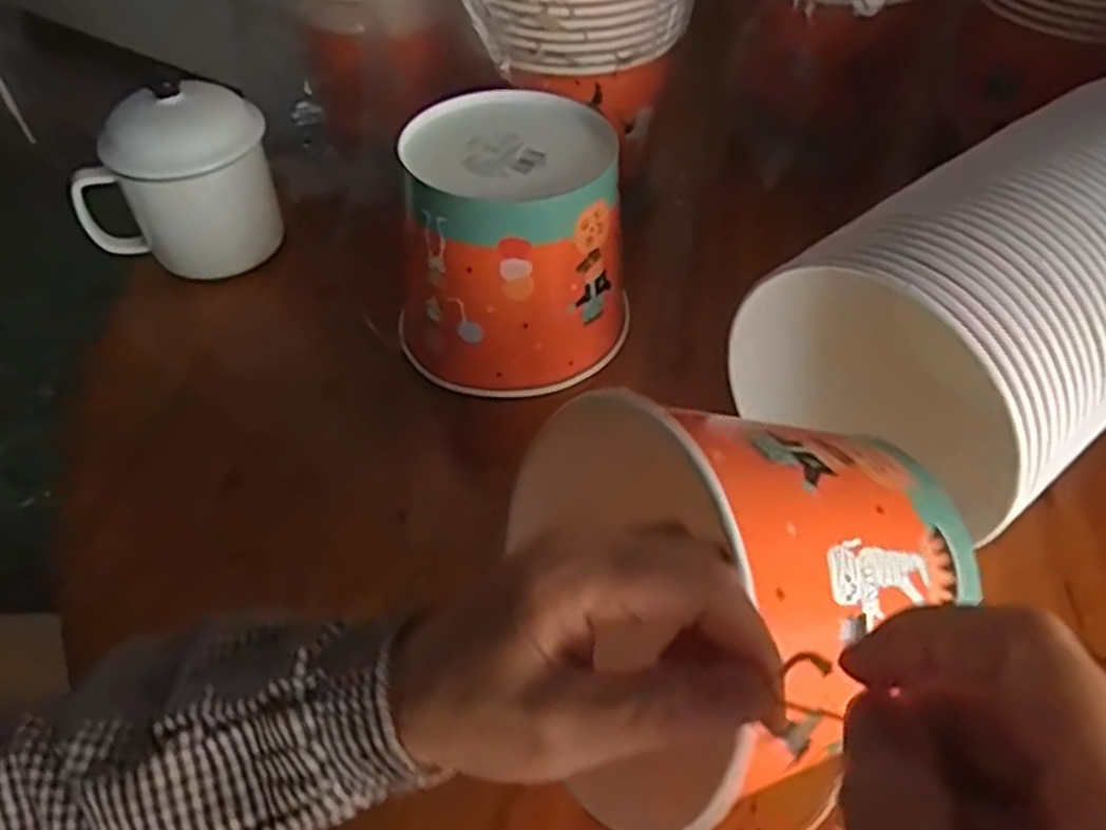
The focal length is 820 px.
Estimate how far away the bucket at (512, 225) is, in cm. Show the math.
Edge pixels: (512, 89), (512, 397)
Real size ~ 20.0 cm
Size in pixels = 397 - 89 = 308 px
Distance = focal length * real size / size in pixels = 820 * 20.0 / 308 = 53.2 cm
